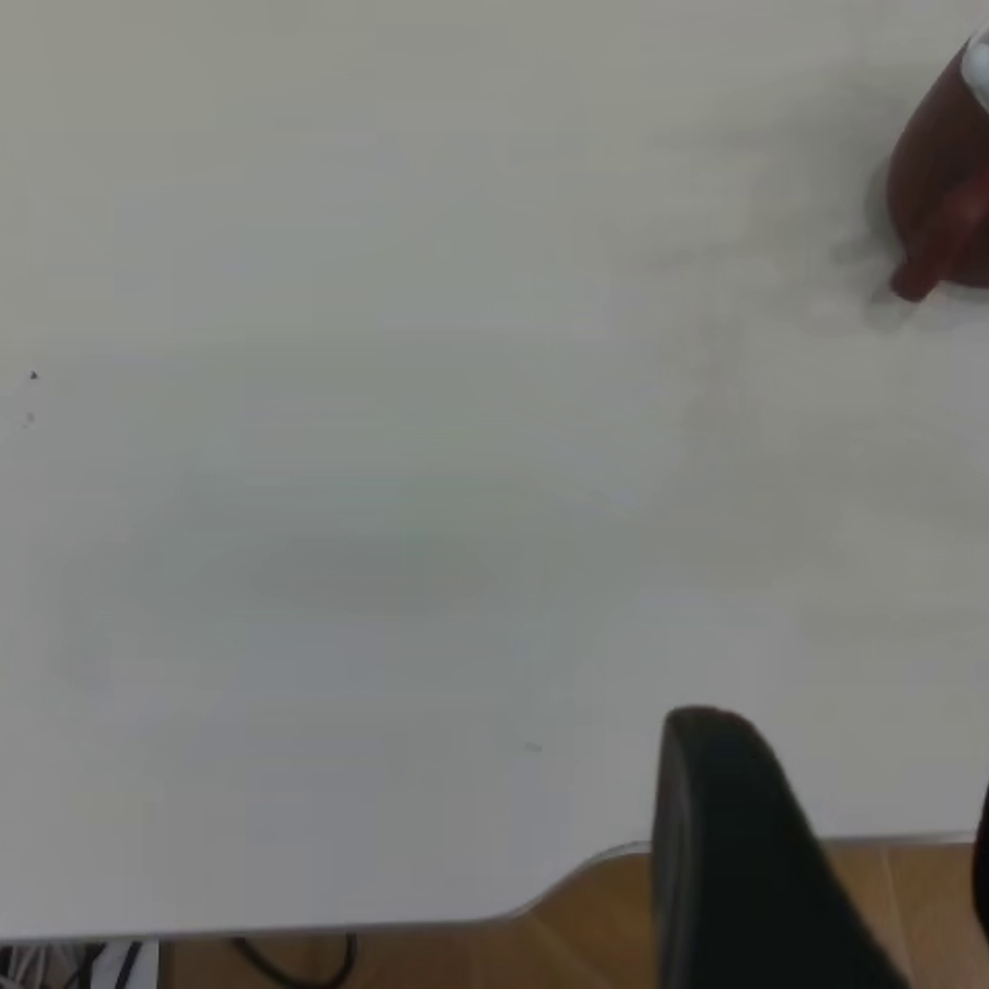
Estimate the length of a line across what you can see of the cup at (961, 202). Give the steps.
True size ≈ 10.3 cm
Edges: (961, 50), (961, 285)
Apparent size = 285 − 50 = 235 px
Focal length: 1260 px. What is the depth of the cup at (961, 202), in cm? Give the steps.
Distance = focal length × true size / apparent size = 1260 × 10.3 / 235 = 55.2 cm
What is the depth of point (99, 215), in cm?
58.7
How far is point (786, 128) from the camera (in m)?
0.61
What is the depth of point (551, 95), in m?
0.62
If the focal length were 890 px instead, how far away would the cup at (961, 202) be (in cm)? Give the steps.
Distance = focal length × true size / apparent size = 890 × 10.3 / 235 = 39.0 cm
